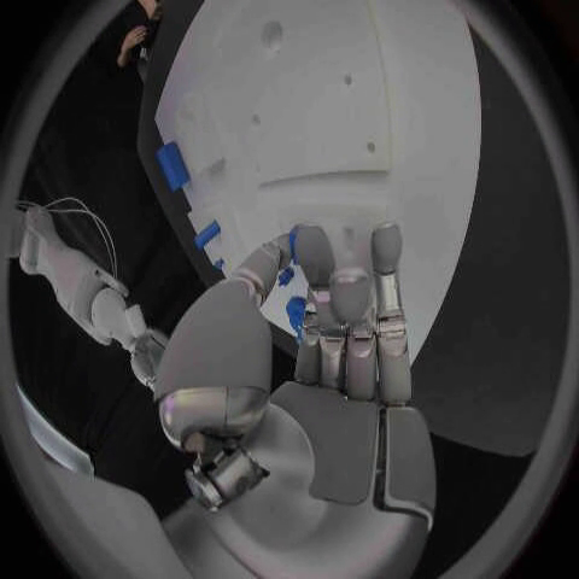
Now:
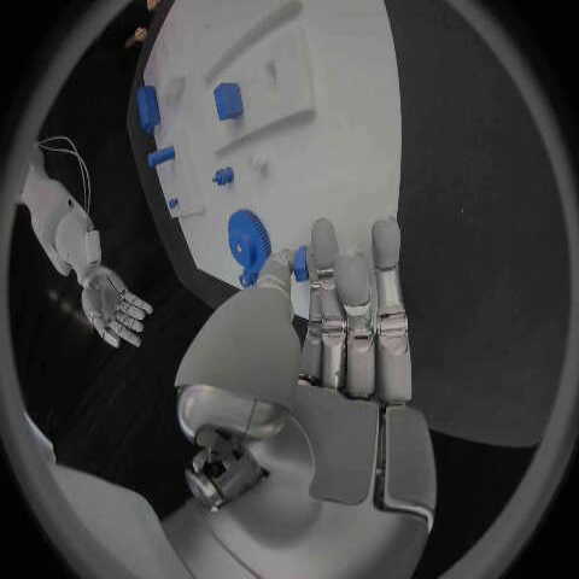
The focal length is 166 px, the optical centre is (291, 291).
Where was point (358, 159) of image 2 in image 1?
[409, 308]
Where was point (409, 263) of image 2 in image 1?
[430, 356]
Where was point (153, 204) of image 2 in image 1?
[182, 236]
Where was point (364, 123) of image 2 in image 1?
[420, 289]
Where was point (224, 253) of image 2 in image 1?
[276, 310]
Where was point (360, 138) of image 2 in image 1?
[414, 297]
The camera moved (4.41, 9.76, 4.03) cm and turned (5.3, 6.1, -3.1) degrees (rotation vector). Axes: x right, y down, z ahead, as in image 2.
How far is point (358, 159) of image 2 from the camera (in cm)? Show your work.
Match in image 1: (409, 308)
Lens distortion: too large to triangulate
Estimated depth ~ 9.0 cm
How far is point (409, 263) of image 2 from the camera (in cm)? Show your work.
Match in image 1: (430, 356)
Lens distortion: too large to triangulate
Estimated depth ~ 10.9 cm
